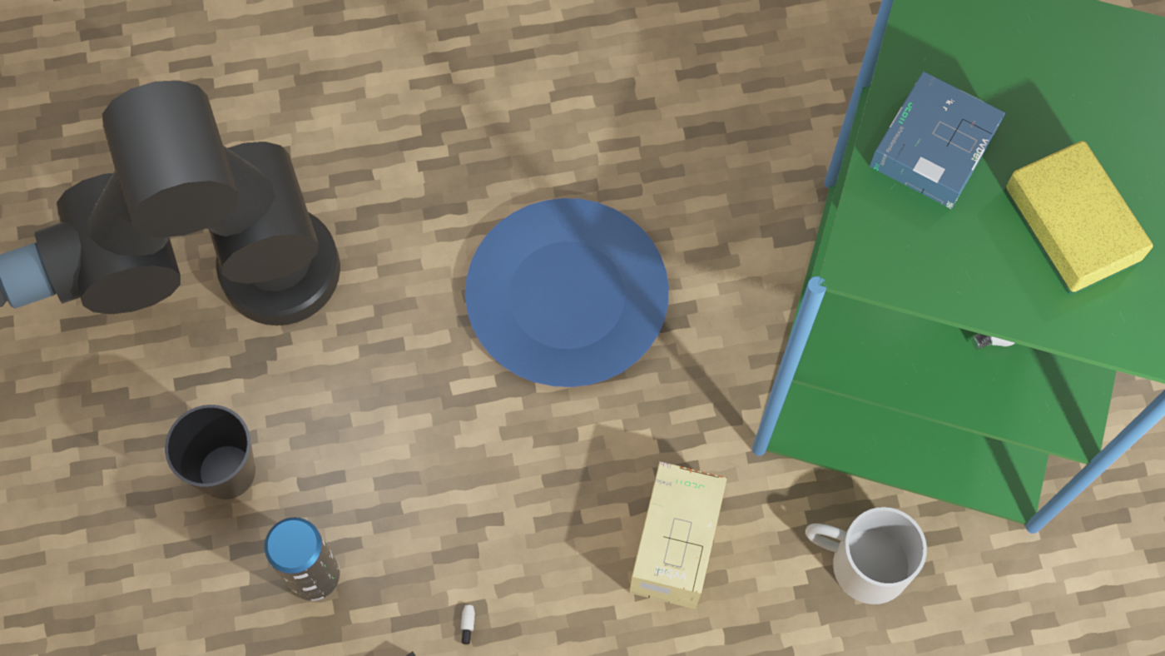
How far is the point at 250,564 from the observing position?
1.66 m

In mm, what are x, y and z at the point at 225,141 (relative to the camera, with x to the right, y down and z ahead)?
(-393, -206, 1822)

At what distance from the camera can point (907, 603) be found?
64.70 inches

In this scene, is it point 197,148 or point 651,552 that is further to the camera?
point 651,552

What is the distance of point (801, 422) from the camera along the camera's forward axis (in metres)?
1.70

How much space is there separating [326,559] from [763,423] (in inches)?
17.22

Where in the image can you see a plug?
(467, 623)

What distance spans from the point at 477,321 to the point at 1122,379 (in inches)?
26.60

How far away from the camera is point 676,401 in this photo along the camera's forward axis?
1717mm

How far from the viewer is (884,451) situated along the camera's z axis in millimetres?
1691

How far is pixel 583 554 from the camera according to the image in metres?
1.66

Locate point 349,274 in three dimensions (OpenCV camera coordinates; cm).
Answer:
(-24.9, -5.7, 176.7)

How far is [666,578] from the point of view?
1.57 metres

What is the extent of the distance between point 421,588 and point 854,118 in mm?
625

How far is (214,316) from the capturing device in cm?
174.9

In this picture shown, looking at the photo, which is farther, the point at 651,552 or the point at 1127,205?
the point at 651,552

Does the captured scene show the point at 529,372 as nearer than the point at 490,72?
Yes

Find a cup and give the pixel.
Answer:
(211, 451)

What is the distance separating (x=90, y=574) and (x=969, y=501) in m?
0.89
